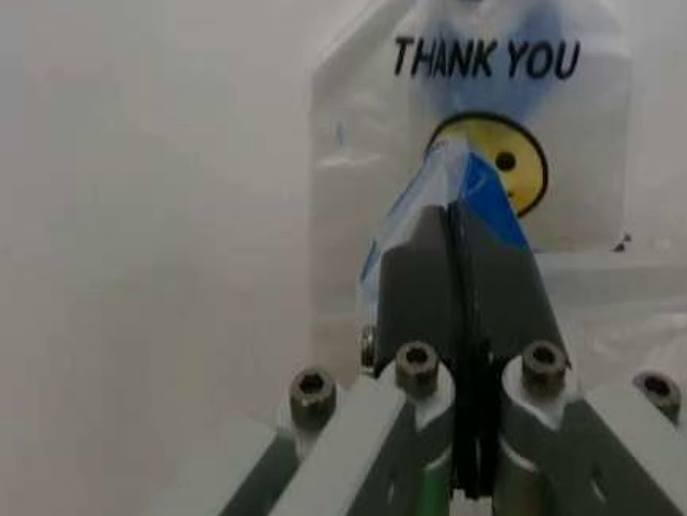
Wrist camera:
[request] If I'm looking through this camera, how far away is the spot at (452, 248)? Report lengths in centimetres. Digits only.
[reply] 12.1
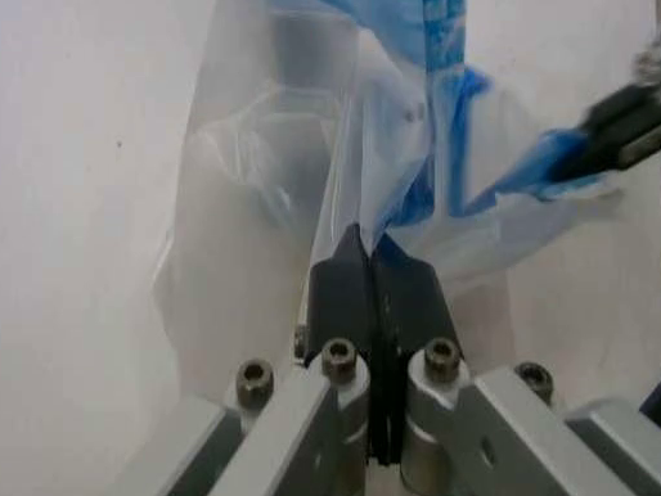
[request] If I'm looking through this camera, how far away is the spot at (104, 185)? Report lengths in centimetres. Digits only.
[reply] 27.2
